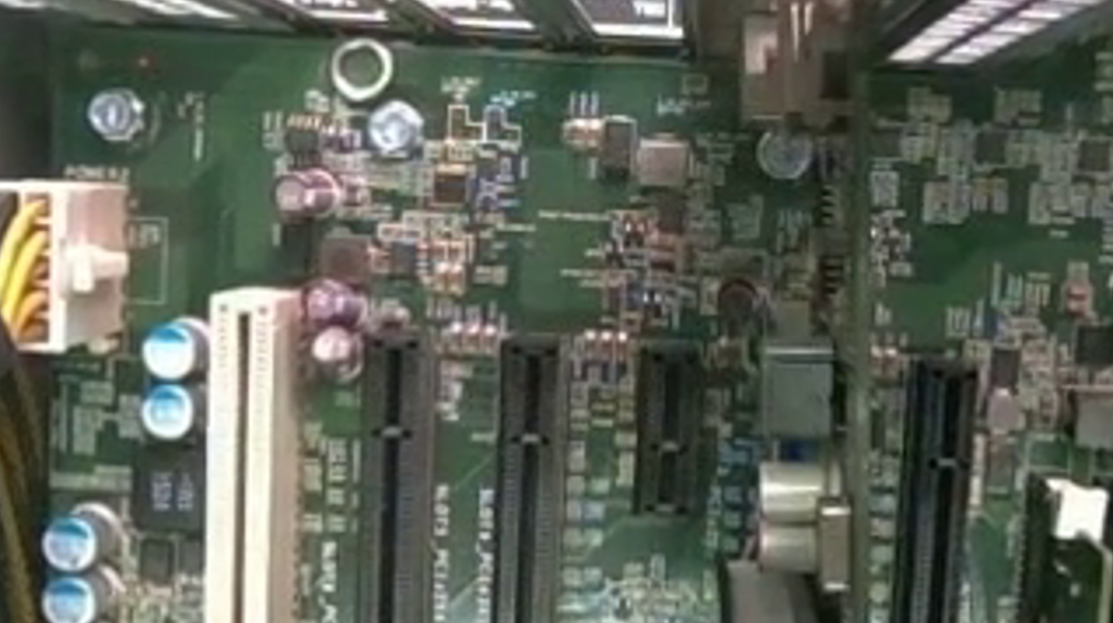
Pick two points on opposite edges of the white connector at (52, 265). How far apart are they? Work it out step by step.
Physical span ≈ 2.3 cm
Edge pixels: (52, 180), (52, 351)
Apparent span = 351 - 180 = 171 px
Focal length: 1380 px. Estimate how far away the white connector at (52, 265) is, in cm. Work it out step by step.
Distance from the camera = focal length × physical span / apparent span = 1380 × 2.3 / 171 = 18.6 cm
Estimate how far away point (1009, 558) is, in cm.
21.4
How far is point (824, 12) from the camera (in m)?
0.161
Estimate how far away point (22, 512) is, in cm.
20.7
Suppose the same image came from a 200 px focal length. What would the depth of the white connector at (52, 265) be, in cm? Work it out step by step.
Distance from the camera = focal length × physical span / apparent span = 200 × 2.3 / 171 = 2.7 cm
